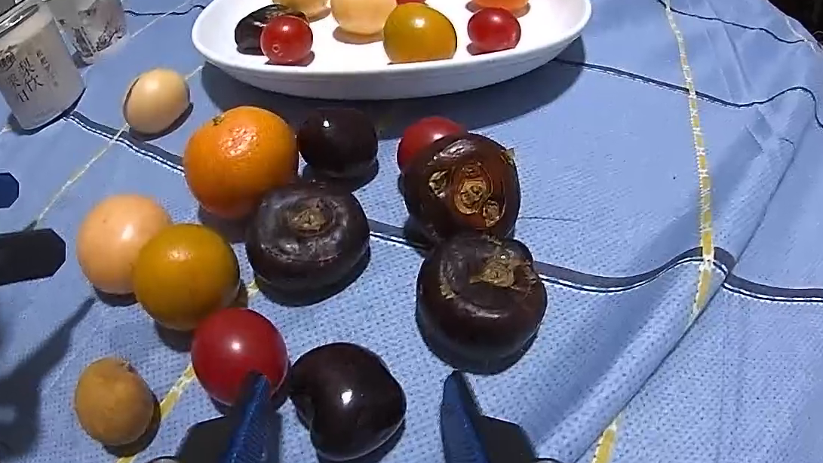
Q1. Can you estimate how wide the dark fruit at [345, 393] actually is?
A1. About 27 mm across.

Q2. Is the dark fruit at [345, 393] or the white plate the nearer one?
A2. Pretty sure it's the dark fruit.

